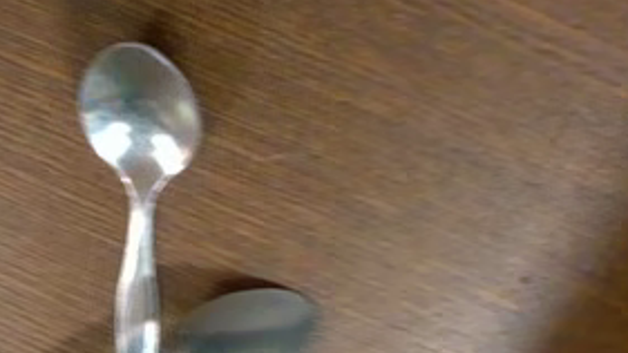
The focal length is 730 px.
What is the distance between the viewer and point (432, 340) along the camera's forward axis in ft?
0.63

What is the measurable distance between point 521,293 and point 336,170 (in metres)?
0.06

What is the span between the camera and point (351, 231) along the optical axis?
0.591 ft

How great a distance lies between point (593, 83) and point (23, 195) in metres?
0.14

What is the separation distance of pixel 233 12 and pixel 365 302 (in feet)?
0.26

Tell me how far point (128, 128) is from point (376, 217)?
0.06m

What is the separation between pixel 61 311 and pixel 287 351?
62 millimetres

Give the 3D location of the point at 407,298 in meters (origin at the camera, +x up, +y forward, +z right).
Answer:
(-0.031, 0.187, 0.023)

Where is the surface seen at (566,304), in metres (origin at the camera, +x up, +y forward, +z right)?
(-0.032, 0.188, 0.061)

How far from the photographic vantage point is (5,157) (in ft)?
0.56

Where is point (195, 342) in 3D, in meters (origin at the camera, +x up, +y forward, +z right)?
(-0.044, 0.190, -0.032)

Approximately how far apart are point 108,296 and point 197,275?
26 millimetres

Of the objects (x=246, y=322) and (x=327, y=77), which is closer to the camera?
(x=327, y=77)

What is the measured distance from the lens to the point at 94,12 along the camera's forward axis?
0.16 m

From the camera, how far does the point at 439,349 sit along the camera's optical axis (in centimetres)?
19.3

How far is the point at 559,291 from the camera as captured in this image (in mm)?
187

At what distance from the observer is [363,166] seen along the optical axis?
174mm

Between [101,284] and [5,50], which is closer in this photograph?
[5,50]

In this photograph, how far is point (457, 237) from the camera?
0.18 metres

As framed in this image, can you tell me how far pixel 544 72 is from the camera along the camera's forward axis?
16.8 centimetres
